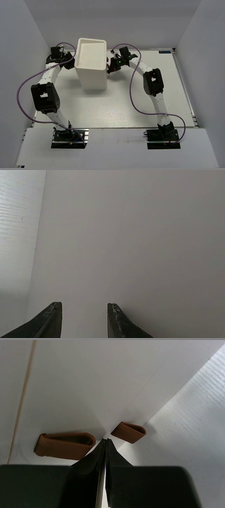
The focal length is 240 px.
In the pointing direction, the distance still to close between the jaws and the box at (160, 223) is 0.025 m.
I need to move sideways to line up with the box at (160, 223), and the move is 0.041 m right.
